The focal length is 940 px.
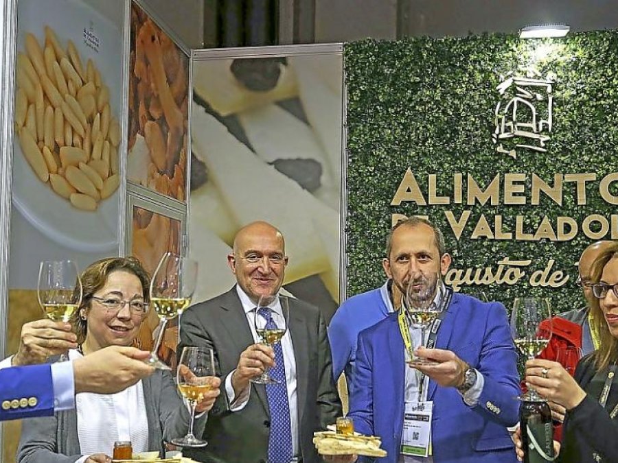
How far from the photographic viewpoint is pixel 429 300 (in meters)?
2.95

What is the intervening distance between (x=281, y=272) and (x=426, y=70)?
12.5 ft

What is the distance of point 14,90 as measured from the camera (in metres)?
4.44

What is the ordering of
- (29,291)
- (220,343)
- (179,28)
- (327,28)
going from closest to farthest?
(220,343) < (29,291) < (179,28) < (327,28)

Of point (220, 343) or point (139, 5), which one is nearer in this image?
point (220, 343)

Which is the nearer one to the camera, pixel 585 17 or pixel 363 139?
pixel 363 139

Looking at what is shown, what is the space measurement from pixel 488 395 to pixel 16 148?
2.55 meters

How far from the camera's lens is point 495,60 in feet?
23.1

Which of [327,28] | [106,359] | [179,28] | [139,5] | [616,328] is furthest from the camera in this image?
[327,28]

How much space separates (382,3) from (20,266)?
545 centimetres

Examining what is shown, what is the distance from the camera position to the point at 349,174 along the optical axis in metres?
7.18

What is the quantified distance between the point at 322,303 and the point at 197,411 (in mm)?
4380

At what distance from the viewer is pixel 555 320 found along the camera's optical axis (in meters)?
4.29

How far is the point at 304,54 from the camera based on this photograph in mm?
7345

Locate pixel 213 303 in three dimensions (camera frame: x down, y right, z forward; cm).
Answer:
(28, -36, 359)

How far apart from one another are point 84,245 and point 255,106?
257 centimetres

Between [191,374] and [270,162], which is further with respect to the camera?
[270,162]

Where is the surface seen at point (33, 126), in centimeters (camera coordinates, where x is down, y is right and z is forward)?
(-52, -136, 462)

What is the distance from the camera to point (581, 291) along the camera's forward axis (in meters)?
6.81

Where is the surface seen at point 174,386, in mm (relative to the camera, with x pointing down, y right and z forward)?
(508, -440, 3072)

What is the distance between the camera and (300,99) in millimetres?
7337

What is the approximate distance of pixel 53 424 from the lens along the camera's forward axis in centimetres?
282

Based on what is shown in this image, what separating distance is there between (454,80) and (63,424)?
4918 mm
